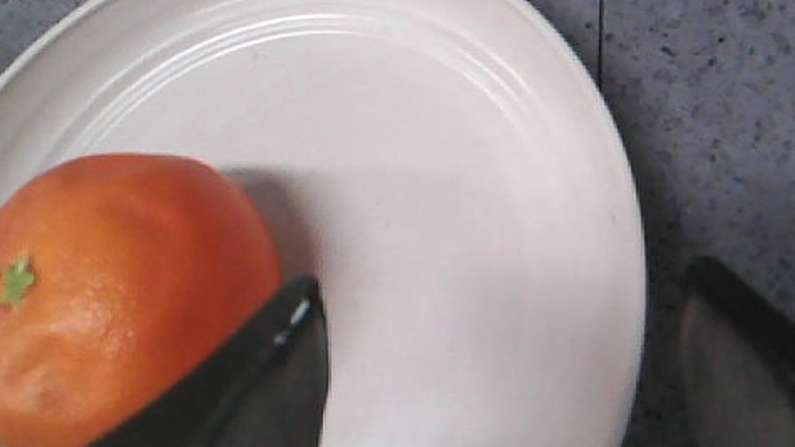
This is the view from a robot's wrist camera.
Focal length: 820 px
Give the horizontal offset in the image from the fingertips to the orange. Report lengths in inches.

left: 3.2 inches

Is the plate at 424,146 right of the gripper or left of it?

left

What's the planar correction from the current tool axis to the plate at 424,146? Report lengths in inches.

left: 0.9 inches, then down: 0.8 inches

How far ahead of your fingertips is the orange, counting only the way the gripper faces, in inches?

2.0 inches

